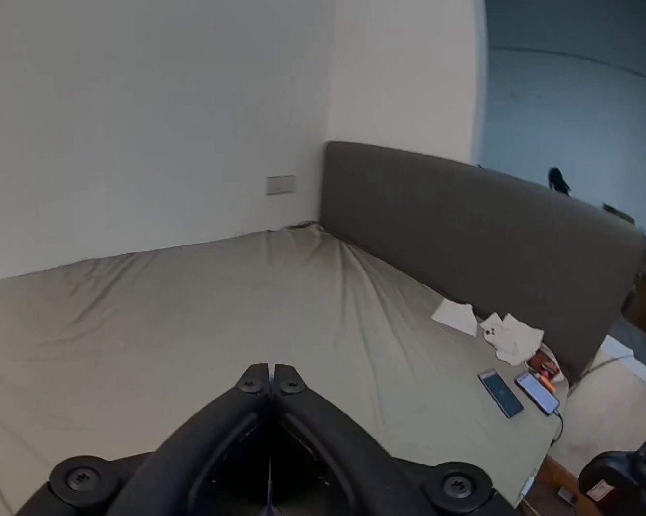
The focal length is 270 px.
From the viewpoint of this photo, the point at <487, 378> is sixty-six centimetres away.
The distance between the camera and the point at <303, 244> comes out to one hundred thirty-five centimetres.
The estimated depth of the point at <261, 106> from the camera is one hundred sixteen centimetres.
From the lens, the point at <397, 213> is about one hundred thirteen centimetres away.
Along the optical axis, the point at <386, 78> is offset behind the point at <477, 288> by fifteen centimetres.
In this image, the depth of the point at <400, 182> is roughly one hundred eight centimetres.
